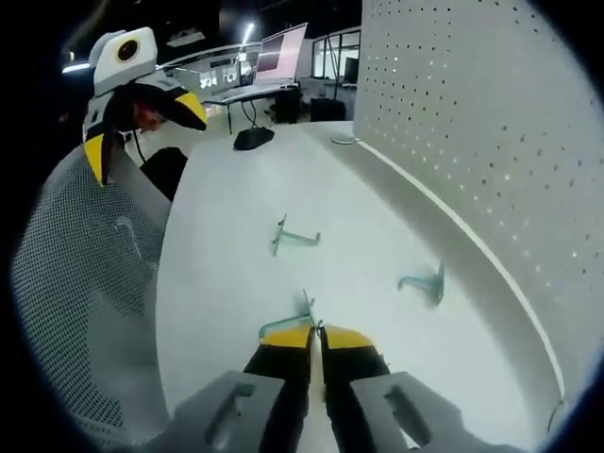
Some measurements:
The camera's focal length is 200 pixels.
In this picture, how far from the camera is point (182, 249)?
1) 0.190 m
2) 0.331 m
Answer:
1
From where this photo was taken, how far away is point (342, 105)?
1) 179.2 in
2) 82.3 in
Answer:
2
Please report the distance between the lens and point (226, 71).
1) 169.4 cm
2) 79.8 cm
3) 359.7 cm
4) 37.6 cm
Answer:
3
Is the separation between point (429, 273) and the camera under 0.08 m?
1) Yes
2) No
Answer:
2
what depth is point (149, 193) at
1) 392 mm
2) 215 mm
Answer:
2
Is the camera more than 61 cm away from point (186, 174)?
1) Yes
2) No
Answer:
2
